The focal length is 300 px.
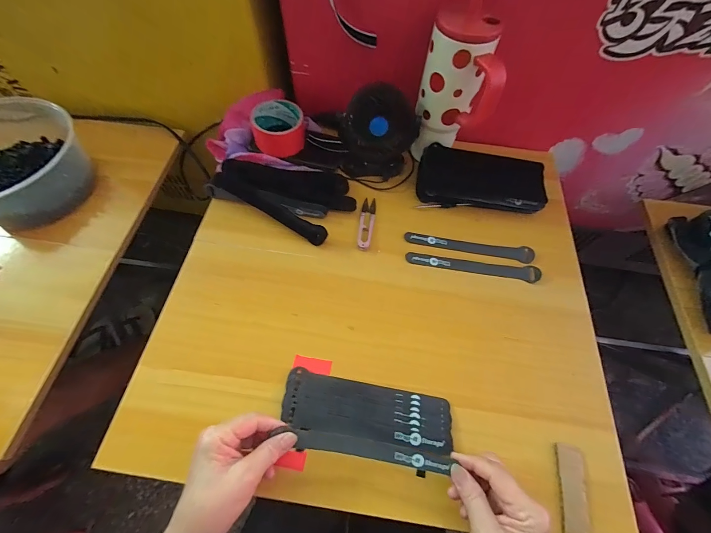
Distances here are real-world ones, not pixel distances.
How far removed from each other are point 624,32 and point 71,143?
2.737 feet

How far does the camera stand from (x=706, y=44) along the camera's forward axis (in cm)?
39.8

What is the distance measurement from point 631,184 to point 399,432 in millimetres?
673

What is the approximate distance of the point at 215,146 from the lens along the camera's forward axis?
589 millimetres

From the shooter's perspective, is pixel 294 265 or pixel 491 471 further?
pixel 294 265

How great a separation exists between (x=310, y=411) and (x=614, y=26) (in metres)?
0.636

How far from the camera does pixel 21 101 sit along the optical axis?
604mm

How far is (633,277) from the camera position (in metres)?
1.011

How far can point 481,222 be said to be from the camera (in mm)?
500

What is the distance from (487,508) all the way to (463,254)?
0.315 m

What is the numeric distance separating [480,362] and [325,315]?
218 millimetres

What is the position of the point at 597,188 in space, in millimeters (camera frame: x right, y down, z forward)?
(511, -164, 637)

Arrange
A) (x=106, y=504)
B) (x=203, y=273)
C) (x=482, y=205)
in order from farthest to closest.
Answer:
(x=106, y=504) → (x=482, y=205) → (x=203, y=273)

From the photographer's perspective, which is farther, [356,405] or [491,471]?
[356,405]

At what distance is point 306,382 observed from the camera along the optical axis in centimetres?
37.4

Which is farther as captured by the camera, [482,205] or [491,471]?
[482,205]

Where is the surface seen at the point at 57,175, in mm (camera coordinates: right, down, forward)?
(-485, -148, 491)

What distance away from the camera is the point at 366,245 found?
18.32 inches

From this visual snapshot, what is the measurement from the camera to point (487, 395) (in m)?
0.389

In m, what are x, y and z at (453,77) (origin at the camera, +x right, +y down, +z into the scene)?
(0.134, -0.257, 0.412)

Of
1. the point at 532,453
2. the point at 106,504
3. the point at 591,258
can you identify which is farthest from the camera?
the point at 591,258

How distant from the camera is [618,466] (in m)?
0.349

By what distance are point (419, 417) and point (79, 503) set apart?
1.007 meters
